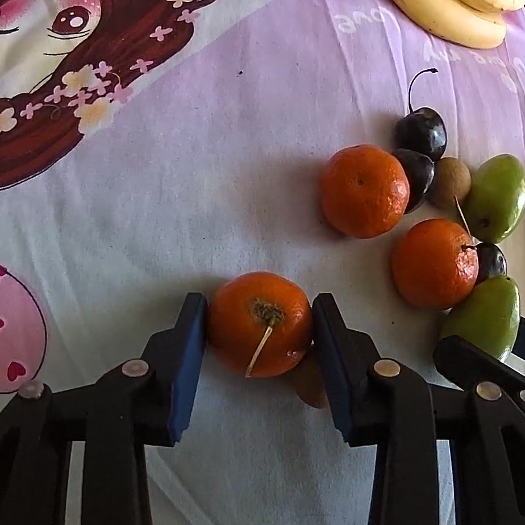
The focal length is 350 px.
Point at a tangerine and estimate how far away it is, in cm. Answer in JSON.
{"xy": [363, 181], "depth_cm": 12.6}
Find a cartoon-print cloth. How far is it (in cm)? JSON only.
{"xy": [66, 117], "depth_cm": 13.1}
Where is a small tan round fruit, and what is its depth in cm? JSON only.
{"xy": [451, 181], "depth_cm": 15.2}
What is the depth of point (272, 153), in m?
0.147
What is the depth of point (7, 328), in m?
0.104
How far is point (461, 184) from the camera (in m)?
0.152
